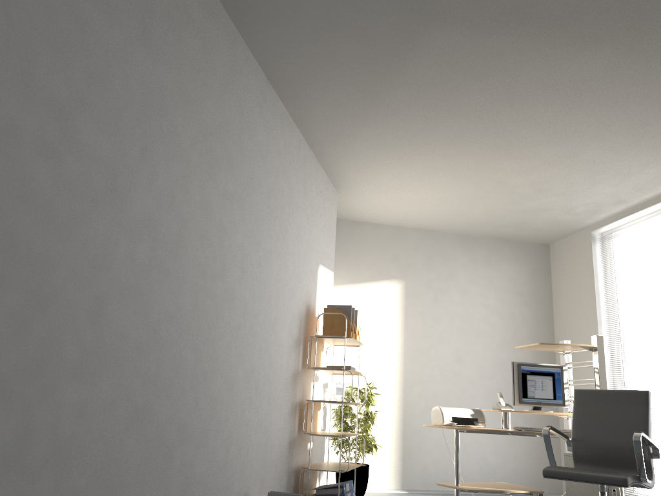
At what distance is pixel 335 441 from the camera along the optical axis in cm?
557

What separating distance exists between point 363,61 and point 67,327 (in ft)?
8.31

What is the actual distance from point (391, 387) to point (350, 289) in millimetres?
1181

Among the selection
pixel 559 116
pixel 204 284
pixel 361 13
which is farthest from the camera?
pixel 559 116

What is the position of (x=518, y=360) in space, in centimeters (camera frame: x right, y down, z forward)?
(224, 134, 684)

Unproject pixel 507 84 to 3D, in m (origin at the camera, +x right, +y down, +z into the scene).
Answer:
(1.20, -1.11, 3.87)

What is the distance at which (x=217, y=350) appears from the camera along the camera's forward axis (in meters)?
3.12

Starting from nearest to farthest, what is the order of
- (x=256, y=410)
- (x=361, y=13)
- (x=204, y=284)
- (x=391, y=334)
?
(x=204, y=284)
(x=361, y=13)
(x=256, y=410)
(x=391, y=334)

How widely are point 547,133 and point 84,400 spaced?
3.85 meters

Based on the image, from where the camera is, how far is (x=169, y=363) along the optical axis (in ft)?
8.61

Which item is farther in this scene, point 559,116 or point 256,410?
point 559,116

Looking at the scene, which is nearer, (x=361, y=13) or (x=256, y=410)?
(x=361, y=13)

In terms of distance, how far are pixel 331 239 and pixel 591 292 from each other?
309 centimetres

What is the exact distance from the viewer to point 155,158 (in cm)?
254

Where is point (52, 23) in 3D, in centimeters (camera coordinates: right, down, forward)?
(-93, -75, 193)

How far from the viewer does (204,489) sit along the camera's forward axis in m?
2.95

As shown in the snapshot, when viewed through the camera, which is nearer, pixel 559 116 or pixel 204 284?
pixel 204 284

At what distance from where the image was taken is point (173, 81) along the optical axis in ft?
8.88

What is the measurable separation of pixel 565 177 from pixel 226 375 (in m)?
3.72

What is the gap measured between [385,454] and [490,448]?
4.13 ft

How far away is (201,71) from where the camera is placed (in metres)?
2.98

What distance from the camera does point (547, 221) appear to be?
6502mm

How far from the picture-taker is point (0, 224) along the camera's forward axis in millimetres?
1700
